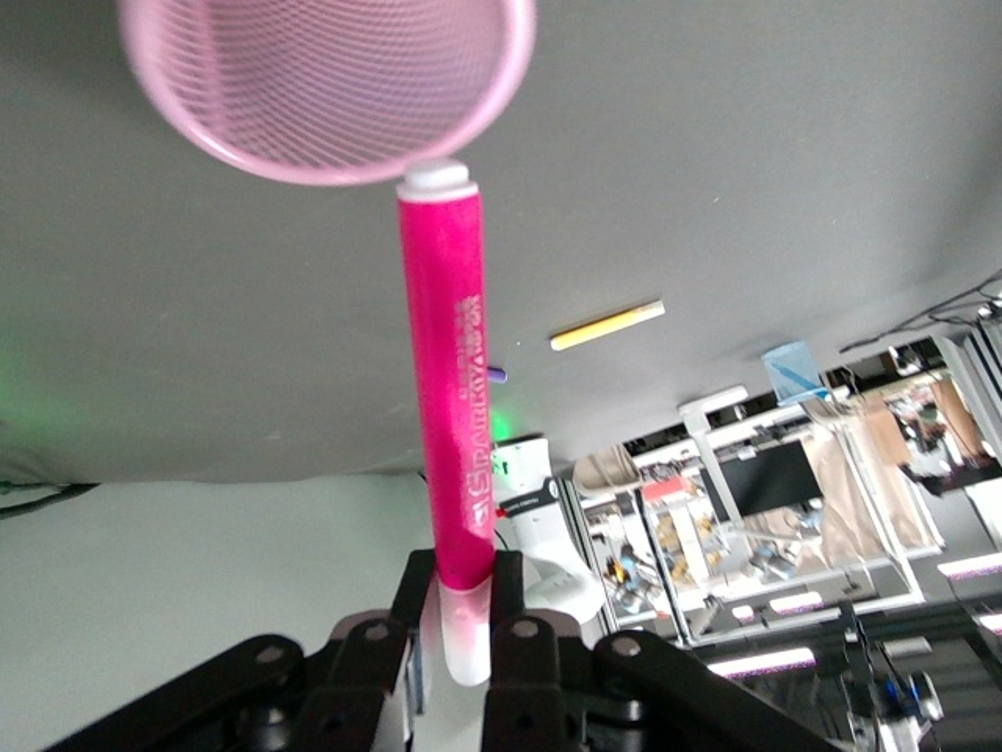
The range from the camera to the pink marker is 5 inches.
